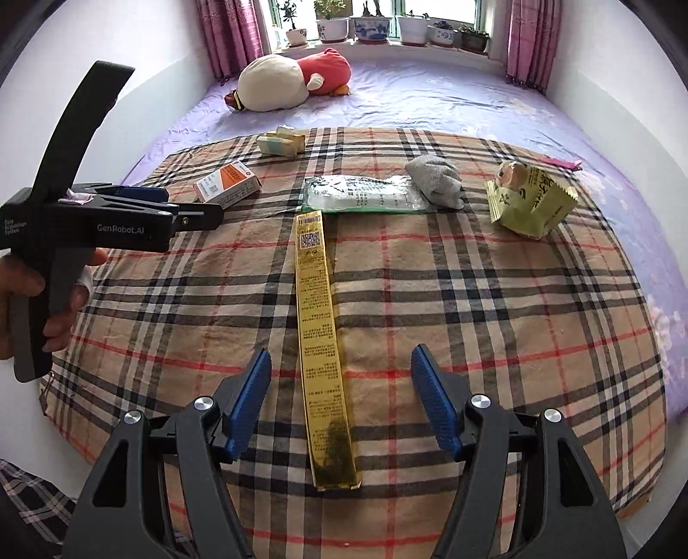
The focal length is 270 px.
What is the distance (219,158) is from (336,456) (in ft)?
1.032

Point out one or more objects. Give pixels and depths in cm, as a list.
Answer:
- plaid cloth [473,301]: 13.8 cm
- sock [434,181]: 16.7 cm
- long gold packet [323,326]: 12.3 cm
- wrapper [529,201]: 15.1 cm
- pouch [366,193]: 17.7 cm

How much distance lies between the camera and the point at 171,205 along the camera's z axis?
0.122 metres

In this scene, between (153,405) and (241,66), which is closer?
(153,405)

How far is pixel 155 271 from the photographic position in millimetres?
170

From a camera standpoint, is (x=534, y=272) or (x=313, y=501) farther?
(x=534, y=272)

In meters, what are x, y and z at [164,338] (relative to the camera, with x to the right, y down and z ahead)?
(-0.113, 0.035, 0.138)

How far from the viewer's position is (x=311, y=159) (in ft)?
0.772

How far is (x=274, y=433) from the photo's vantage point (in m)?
0.107

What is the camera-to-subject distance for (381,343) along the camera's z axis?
0.130 meters

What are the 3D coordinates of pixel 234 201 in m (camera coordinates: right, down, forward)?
(-0.091, -0.069, 0.201)

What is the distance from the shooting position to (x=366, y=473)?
9.5cm

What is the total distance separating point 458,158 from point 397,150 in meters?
0.063

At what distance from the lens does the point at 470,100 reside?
88.8 centimetres

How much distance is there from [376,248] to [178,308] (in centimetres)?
13.5

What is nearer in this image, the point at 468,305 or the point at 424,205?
the point at 468,305

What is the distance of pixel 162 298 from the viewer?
155mm

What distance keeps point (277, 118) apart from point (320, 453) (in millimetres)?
1053
